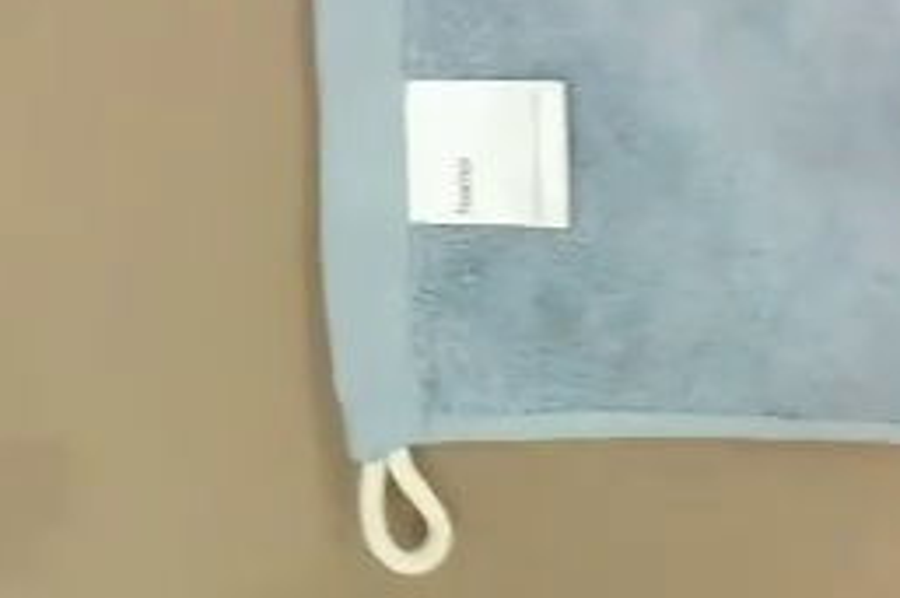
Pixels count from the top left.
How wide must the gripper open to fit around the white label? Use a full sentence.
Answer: The breadth of the white label is about 34 mm.
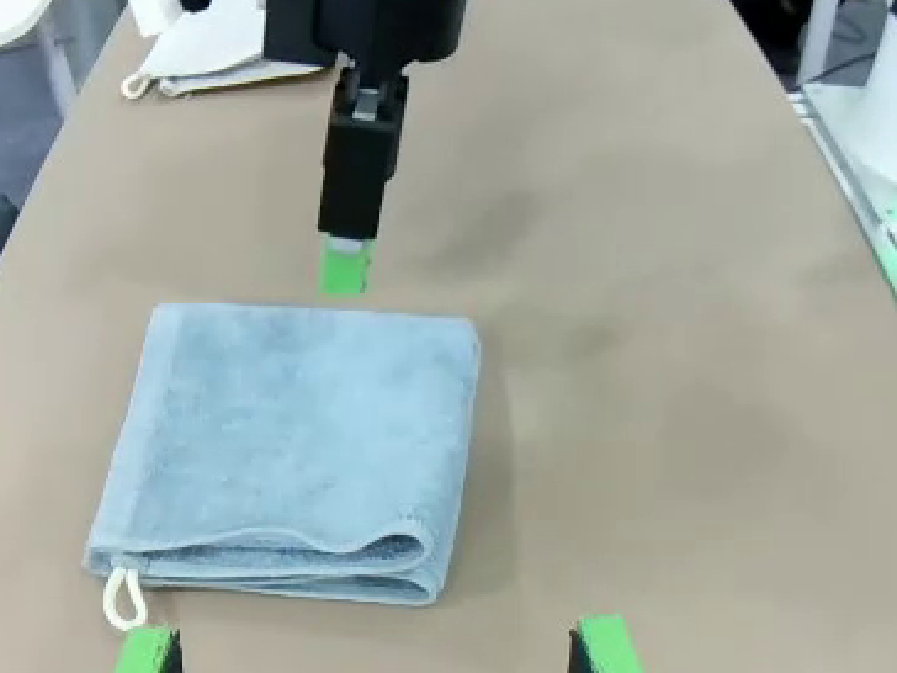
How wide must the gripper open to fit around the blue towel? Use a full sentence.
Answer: The breadth of the blue towel is about 179 mm.
